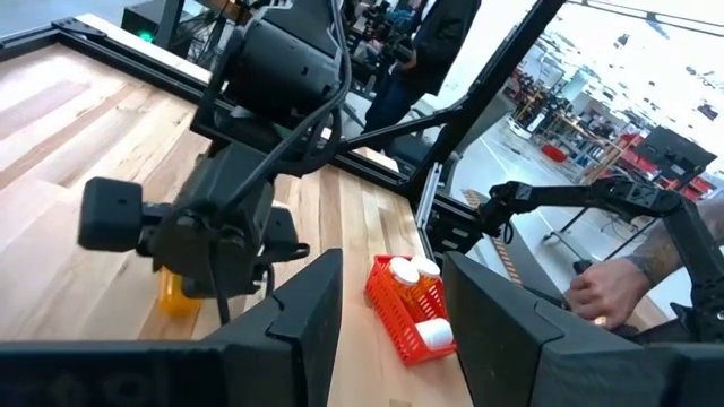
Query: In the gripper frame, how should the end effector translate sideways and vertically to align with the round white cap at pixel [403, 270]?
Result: Right 1.6 inches; down 7.8 inches
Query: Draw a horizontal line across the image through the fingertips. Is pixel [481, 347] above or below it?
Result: Below
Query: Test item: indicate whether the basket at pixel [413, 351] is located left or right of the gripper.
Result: Right
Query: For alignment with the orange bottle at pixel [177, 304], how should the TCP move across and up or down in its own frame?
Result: Left 7.8 inches; down 6.3 inches
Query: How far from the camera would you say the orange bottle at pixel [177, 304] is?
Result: 14.4 inches
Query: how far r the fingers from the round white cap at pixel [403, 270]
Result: 15.8 inches
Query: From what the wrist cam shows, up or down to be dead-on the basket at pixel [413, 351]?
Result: Down
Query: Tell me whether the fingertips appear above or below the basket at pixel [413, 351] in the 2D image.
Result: Above
